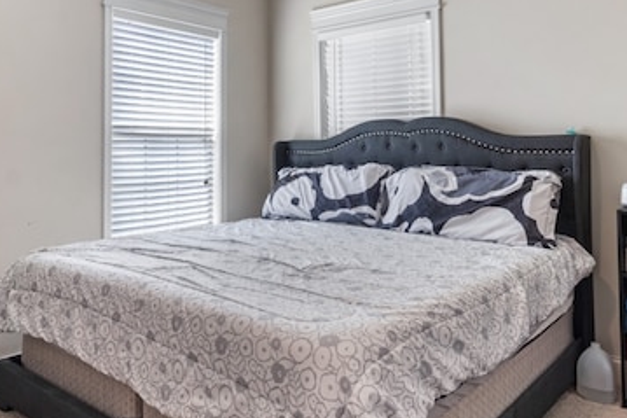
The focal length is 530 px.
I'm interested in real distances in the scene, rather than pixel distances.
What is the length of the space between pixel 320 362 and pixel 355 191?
7.11 feet

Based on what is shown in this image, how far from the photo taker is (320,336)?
1.38 meters

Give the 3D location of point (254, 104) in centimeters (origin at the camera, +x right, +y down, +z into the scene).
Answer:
(-51, -89, 435)

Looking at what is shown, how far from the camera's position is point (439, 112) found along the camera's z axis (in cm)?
360

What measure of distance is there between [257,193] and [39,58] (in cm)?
205

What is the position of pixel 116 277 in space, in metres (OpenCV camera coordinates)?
(-0.75, 0.25, 1.96)

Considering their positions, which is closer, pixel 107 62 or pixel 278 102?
pixel 107 62

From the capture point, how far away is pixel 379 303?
1.68 m

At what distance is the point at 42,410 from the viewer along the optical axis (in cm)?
225

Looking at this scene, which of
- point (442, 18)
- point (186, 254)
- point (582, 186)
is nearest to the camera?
point (186, 254)

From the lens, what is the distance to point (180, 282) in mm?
1887

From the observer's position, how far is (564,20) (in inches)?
122

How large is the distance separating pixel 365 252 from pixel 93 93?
6.60ft

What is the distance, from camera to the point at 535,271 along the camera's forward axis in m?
2.35

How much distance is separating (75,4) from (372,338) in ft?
9.19

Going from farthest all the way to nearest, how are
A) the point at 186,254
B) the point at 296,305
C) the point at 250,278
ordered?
the point at 186,254 → the point at 250,278 → the point at 296,305

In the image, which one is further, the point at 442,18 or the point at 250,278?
the point at 442,18

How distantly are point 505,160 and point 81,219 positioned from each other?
103 inches

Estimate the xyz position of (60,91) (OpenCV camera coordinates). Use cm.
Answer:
(-154, -71, 303)

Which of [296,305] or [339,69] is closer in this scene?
[296,305]

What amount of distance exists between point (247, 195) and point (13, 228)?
1884 millimetres

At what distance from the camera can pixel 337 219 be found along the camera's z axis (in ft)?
11.2

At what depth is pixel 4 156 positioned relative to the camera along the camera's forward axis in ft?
9.17
